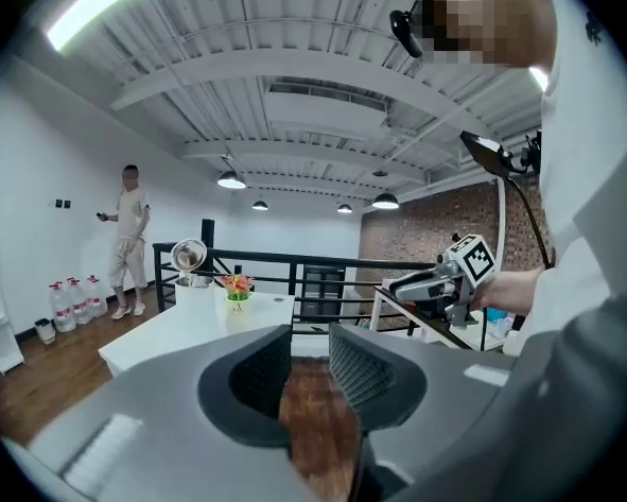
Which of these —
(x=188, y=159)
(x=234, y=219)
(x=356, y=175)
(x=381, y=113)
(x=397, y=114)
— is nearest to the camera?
(x=381, y=113)

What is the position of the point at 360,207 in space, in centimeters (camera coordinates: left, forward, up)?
(-170.9, 560.9, 158.7)

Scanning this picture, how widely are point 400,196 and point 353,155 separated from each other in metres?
2.294

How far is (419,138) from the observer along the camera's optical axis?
1.651m

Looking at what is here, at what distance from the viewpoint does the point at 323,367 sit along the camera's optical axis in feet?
4.259

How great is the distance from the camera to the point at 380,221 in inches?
204.74

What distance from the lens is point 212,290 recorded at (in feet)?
1.566

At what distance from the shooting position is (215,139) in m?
2.569

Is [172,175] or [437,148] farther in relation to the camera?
[172,175]

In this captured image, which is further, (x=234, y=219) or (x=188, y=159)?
(x=234, y=219)

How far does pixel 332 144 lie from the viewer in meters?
2.777

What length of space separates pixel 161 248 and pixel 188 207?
2663 millimetres

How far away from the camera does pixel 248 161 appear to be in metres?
3.670

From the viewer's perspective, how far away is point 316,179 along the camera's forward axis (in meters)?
4.637

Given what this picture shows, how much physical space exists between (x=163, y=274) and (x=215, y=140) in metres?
2.790

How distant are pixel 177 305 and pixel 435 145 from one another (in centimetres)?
344.6

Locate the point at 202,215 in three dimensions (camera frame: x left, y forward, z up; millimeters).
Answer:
(3043, 3784, 948)
